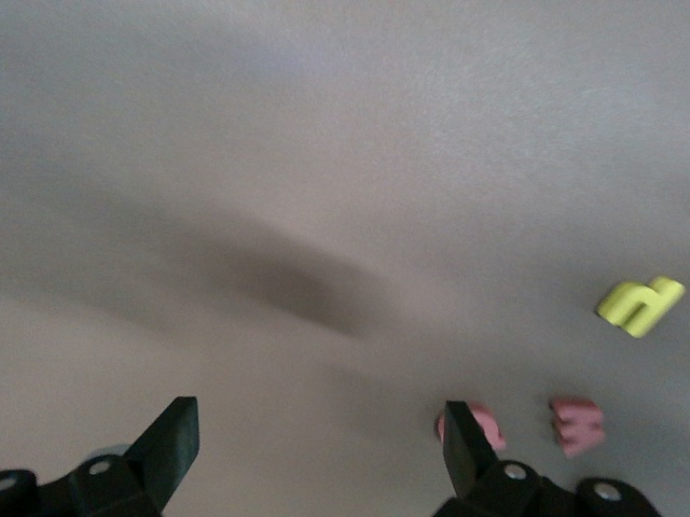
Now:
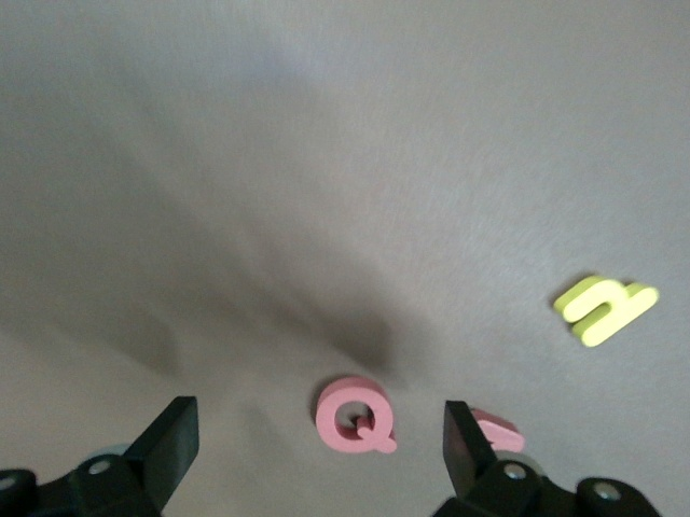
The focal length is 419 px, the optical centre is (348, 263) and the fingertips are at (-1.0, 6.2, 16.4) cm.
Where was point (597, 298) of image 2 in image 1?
[634, 304]
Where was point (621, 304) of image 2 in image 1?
[654, 303]
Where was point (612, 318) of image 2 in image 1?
[650, 314]
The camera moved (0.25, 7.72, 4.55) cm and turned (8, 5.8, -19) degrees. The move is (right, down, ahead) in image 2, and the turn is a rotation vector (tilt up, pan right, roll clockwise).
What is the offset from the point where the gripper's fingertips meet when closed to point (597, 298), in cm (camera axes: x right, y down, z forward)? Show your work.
Same point in image 1: (634, 304)
Lens distortion: small
Without the rotation = (634, 304) rotated by (-8, -5.8, 19) degrees = (549, 442)
Disparity in y = 442 - 298 = 144 px
Pixels from centre = 442 - 263 = 179 px
Depth = (focal length * move down - pixels from centre * move ahead) / disparity = (419 * 7.72 - 179 * 4.55) / 144 = (3234.68 - 814.45) / 144 = 2420.23 / 144 = 16.8 cm
Right of the camera: about 10.1 cm
Down from the camera: about 1.5 cm
Offset = (right, down, depth) - fingertips = (10.1, 1.5, 16.8) - (-1.0, 6.2, 16.4) = (11.1, -4.7, 0.4) cm
Would the fingertips close on that exact spot? no
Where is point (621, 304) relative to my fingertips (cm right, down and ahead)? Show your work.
Same point in image 1: (654, 303)
Lens distortion: small
Without the rotation = (654, 303) rotated by (-8, -5.8, 19) degrees = (566, 447)
Disparity in y = 447 - 304 = 143 px
Pixels from centre = 447 - 263 = 184 px
Depth = (focal length * move down - pixels from centre * move ahead) / disparity = (419 * 7.72 - 184 * 4.55) / 143 = (3234.68 - 837.2) / 143 = 2397.48 / 143 = 16.8 cm
Right of the camera = (x - centre x) * depth / focal length = (621 - 348) * 16.8 / 419 = 10.9 cm
Down from the camera = (y - centre y) * depth / focal length = (304 - 263) * 16.8 / 419 = 1.6 cm
Offset = (right, down, depth) - fingertips = (10.9, 1.6, 16.8) - (-1.0, 6.2, 16.4) = (11.9, -4.6, 0.4) cm
Would the fingertips close on that exact spot? no
